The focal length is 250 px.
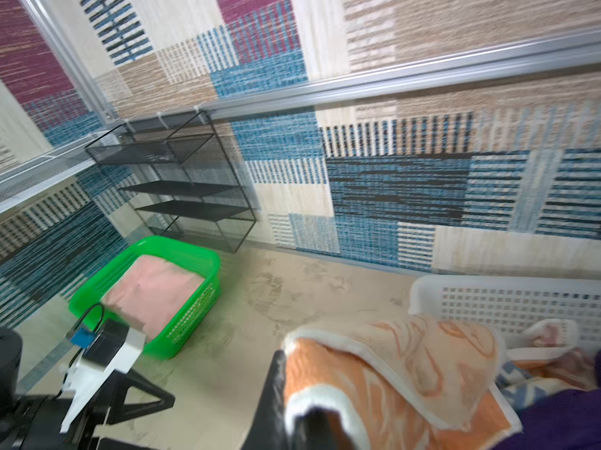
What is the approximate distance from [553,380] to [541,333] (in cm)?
9.0

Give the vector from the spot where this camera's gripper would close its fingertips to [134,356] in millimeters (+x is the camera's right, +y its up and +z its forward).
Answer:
(-168, -79, 163)

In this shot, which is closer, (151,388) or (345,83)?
(151,388)

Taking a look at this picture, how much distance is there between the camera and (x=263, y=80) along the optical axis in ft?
1.54

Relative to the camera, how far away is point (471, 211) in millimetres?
471

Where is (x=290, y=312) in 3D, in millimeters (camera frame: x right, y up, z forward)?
(-24, -182, 565)

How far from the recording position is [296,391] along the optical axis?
0.07m

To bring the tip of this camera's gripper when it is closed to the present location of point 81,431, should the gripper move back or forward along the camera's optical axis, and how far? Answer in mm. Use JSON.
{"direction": "forward", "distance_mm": 150}

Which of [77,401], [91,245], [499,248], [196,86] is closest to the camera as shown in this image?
[77,401]

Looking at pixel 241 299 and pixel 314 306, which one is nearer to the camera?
pixel 314 306

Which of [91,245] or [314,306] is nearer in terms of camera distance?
[314,306]

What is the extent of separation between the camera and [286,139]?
53.7cm

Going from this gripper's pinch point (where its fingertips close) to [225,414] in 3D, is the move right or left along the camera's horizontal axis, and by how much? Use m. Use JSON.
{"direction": "left", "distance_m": 0.126}

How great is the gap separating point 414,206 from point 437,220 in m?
0.05

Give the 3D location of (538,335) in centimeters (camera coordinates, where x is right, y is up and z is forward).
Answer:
(34.8, -15.1, 39.1)

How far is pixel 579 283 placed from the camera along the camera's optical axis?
1.206ft

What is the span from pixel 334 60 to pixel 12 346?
502 mm

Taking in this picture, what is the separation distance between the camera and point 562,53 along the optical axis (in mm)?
291

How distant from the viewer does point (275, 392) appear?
72mm

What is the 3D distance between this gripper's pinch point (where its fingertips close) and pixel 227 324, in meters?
0.54

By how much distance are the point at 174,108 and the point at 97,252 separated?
480 mm

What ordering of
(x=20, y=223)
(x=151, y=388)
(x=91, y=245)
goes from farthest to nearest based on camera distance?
(x=91, y=245) → (x=20, y=223) → (x=151, y=388)

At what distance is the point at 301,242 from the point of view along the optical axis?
0.71 metres

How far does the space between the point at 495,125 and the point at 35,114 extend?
3.152 feet

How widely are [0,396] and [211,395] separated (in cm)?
31.9

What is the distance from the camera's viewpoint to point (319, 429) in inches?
2.41

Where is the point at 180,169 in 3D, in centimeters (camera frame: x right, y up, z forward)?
(-35.9, 15.5, 73.8)
